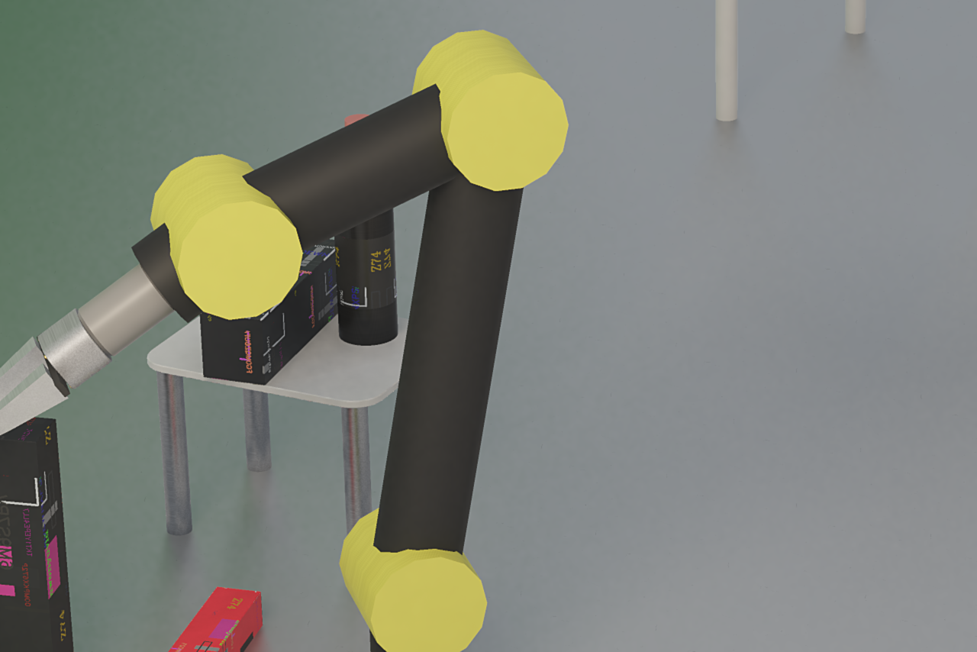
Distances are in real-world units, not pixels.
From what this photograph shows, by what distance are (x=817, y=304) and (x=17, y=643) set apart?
1272 millimetres

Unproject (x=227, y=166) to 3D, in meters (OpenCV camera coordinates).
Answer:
(-0.224, -0.137, 3.329)

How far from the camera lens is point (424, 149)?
3.308 metres

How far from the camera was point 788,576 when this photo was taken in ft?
12.527

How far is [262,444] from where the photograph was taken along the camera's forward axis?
13.304 feet

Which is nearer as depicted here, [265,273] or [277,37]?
[265,273]

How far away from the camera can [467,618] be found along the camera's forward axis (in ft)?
11.409

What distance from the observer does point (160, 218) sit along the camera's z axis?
3328 mm

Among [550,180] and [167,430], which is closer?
[167,430]

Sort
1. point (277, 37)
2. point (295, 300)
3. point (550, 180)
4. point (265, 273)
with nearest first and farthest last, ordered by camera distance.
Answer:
1. point (265, 273)
2. point (295, 300)
3. point (550, 180)
4. point (277, 37)

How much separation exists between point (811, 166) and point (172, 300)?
5.557 feet

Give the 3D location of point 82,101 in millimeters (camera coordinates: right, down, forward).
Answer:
(-537, -297, 5119)

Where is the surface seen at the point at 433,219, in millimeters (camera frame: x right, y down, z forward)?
(-47, -93, 3367)

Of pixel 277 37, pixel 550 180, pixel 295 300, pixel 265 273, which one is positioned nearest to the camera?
pixel 265 273

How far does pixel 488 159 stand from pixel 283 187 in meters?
0.177

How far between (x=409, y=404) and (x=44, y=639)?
1.311 ft

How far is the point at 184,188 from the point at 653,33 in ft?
6.825

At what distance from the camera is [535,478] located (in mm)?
4035

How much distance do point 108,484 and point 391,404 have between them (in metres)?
0.345

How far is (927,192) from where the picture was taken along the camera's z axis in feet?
15.564

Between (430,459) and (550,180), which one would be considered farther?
(550,180)

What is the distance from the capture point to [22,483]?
3433mm

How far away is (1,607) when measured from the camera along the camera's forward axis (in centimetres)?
349.0
